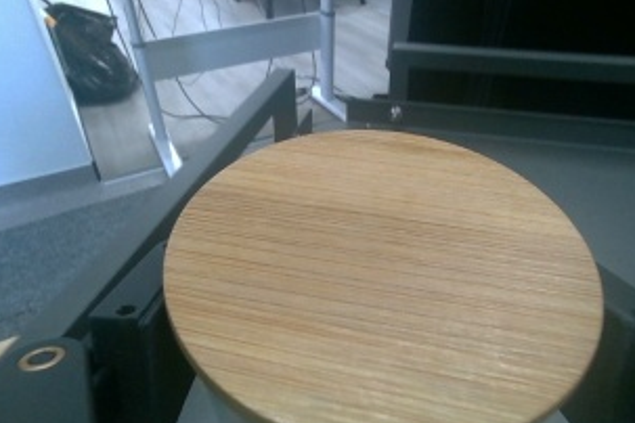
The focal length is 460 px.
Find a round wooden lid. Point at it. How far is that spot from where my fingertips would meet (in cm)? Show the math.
Where the fingertips would meet: at (359, 262), depth ≈ 11.4 cm
Round wooden lid: at (384, 290), depth ≈ 6.5 cm
Ahead = object depth − fingertip depth = 6.5 − 11.4 = -4.9 cm
Right of the fingertips ≈ 0.0 cm
Down from the fingertips ≈ 0.1 cm
Distance = √(ahead² + right² + down²) = √((-4.9)² + 0.0² + 0.1²) = 4.9 cm
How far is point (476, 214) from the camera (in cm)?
7.5
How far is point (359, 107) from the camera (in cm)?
32.6
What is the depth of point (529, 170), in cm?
27.9
